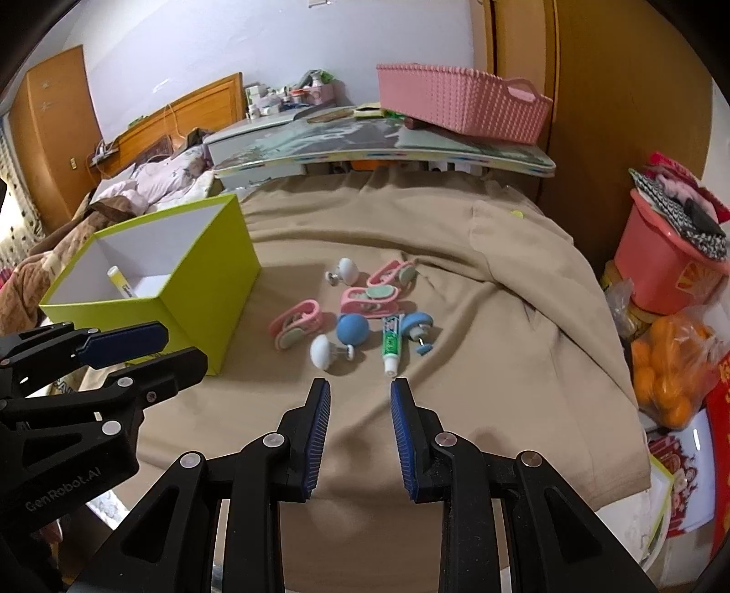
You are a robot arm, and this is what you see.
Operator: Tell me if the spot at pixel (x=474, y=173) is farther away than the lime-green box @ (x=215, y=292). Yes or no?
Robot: Yes
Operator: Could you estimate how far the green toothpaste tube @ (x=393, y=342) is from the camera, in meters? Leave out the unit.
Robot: 0.209
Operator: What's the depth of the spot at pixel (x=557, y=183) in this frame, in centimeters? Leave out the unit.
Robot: 44.7
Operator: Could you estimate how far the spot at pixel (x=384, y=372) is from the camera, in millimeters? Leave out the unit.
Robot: 203
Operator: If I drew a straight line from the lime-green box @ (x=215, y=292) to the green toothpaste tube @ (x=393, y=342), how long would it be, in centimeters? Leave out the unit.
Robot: 15.1
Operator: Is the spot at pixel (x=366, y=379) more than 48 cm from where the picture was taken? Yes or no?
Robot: No
